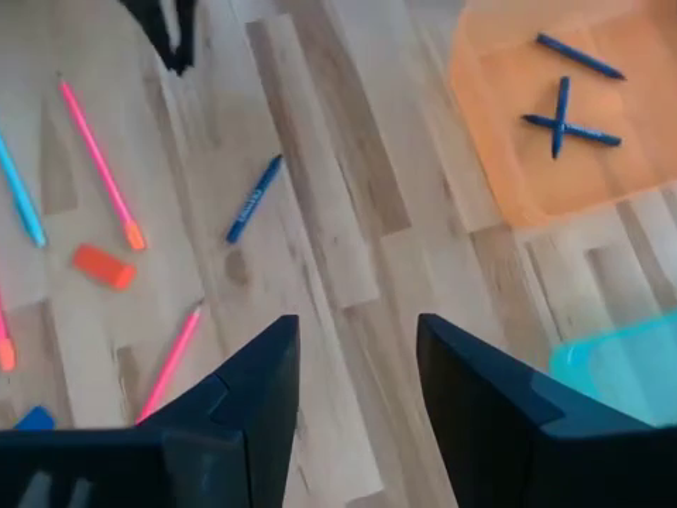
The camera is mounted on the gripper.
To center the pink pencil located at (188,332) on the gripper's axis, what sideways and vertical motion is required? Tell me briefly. You'd move 0.119 meters left and 0.134 meters down.
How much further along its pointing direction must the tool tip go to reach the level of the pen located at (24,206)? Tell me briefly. 0.280 meters in the pointing direction.
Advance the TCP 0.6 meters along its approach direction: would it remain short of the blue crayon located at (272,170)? Nope.
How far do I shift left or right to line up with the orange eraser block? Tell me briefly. About 0.199 meters left, I think.
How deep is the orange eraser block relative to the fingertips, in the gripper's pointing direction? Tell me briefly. Approximately 0.257 meters.
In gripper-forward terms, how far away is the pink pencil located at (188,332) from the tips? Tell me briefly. Close to 0.230 meters.
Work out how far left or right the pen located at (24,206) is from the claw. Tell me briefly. 0.264 meters left, more or less.
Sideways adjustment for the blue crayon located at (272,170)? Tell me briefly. Should be 0.053 meters left.
